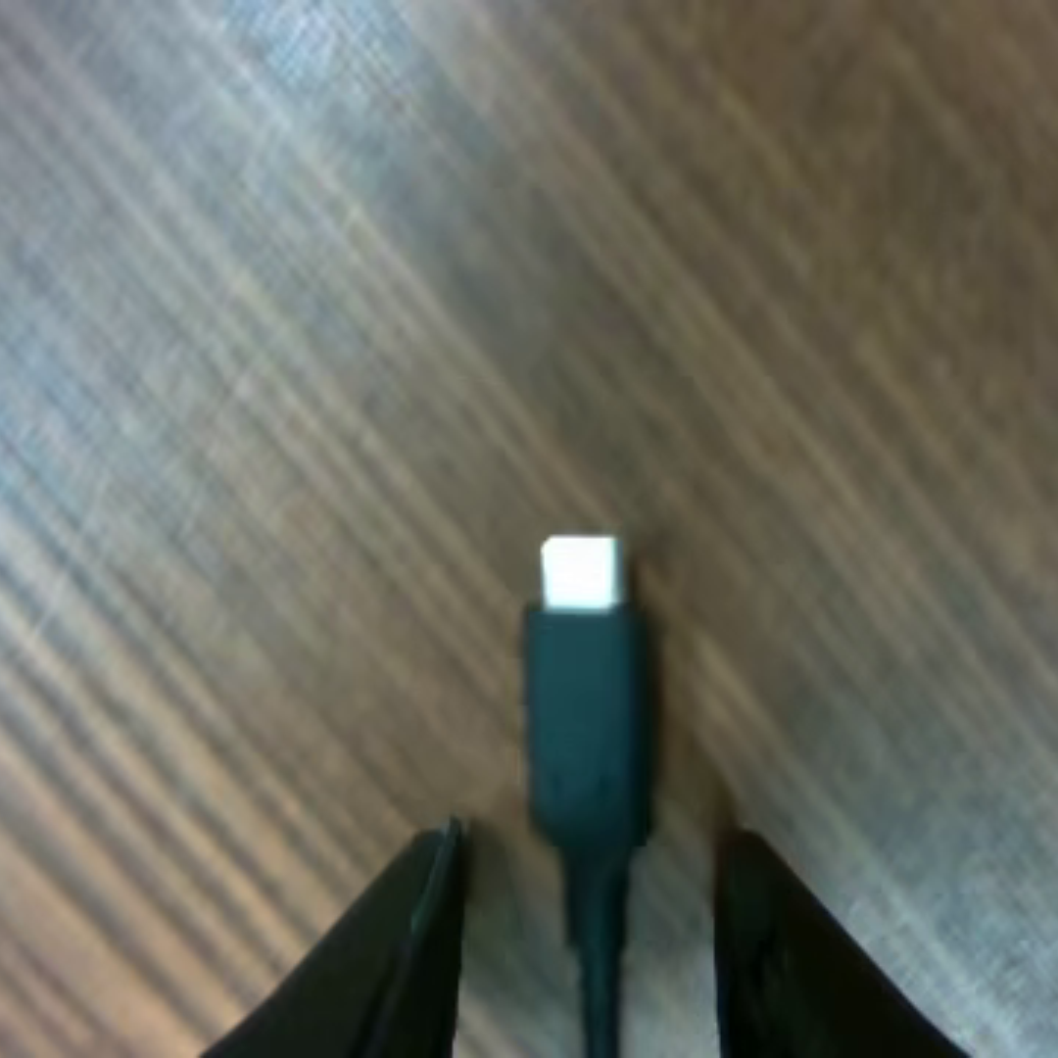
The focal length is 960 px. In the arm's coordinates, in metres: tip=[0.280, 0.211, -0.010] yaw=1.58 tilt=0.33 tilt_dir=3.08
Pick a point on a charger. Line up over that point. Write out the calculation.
Charger: pixel (583, 692)
Going straight down, the gripper lands at: (587, 876)
Gap right in the image ≈ -0.001 m
Gap up in the image ≈ 0.020 m
Image right, in the arm's axes = (cos(yaw), sin(yaw)) = (cos(1.58), sin(1.58)) = (-0.009, 1.000)
Image up, in the arm's axes = (-sin(yaw), cos(yaw)) = (-1.000, -0.009)
Move = gap right × image right + gap up × image up = -0.001 × (-0.009, 1.000) + 0.020 × (-1.000, -0.009) = (-0.020, -0.001) m
New position = tip + move = (0.280, 0.211) + (-0.020, -0.001) = (0.260, 0.210) m
Distance to move = √((-0.020)² + (-0.001)²) = 0.02002 m
Already lined up (within 0.02 m)? 0.02002 ≥ 0.02, so no
